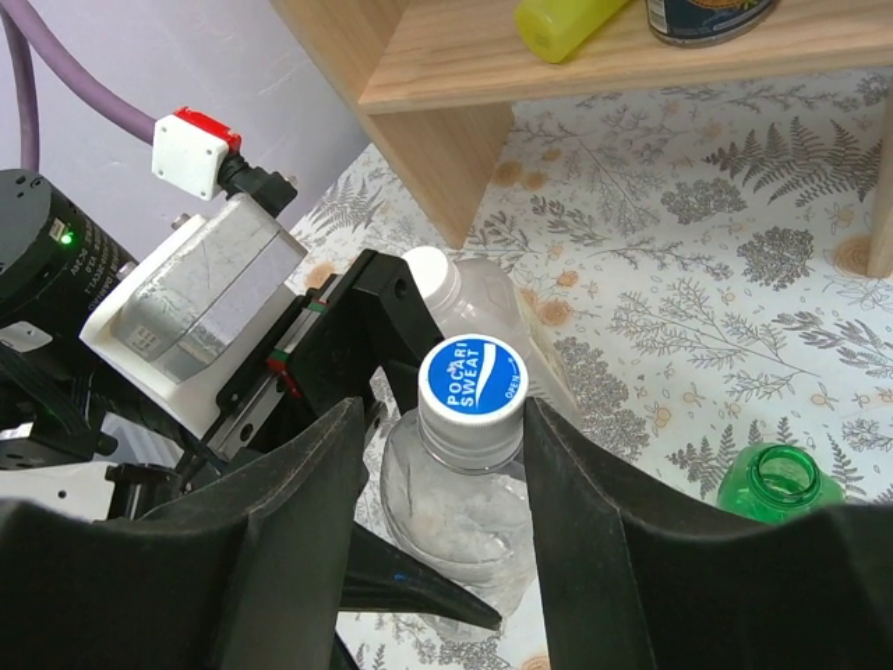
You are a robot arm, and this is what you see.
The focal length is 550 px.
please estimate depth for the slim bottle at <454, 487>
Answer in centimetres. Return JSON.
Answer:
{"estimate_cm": 17.2}
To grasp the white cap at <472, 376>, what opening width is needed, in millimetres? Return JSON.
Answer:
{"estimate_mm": 27}
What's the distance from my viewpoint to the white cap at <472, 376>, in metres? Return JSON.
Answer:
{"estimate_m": 0.146}
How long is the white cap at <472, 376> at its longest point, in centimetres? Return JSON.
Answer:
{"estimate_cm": 3.8}
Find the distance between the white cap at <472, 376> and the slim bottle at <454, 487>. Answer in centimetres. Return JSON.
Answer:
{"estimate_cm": 4.5}
